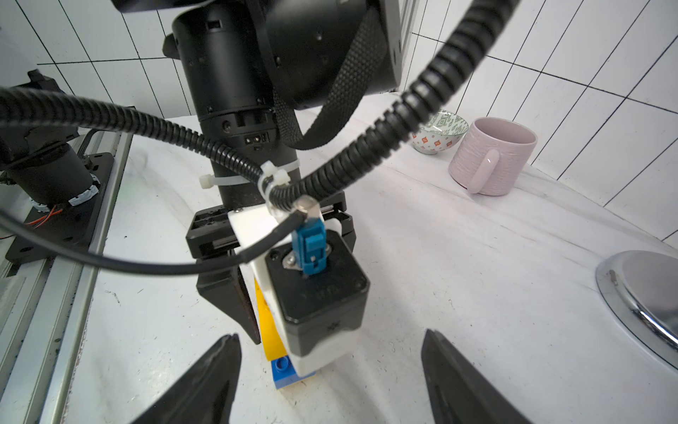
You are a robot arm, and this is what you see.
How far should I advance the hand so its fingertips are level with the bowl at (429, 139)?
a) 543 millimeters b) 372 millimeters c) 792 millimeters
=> b
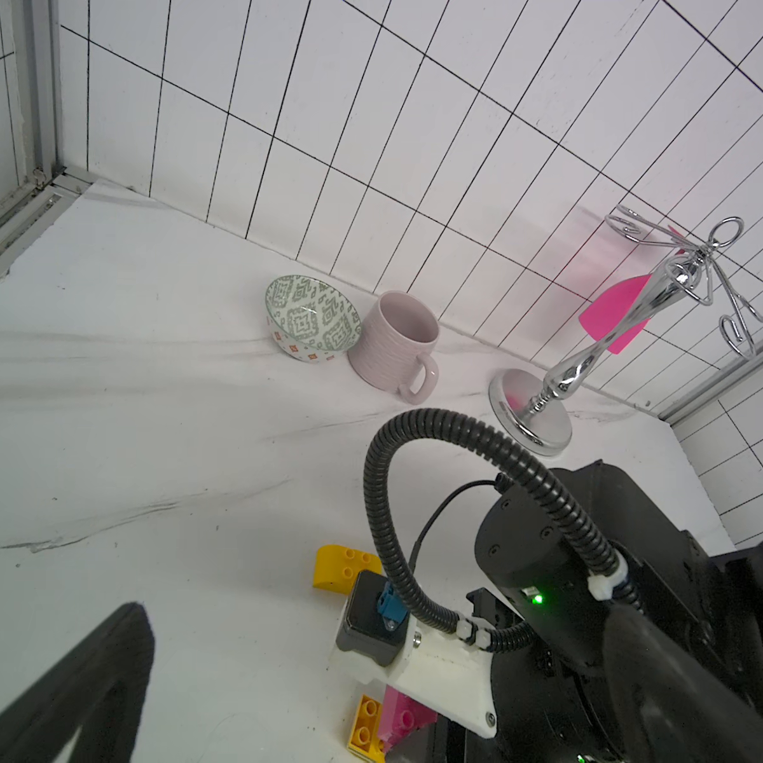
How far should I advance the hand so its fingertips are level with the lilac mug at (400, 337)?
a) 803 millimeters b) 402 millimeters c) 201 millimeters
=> b
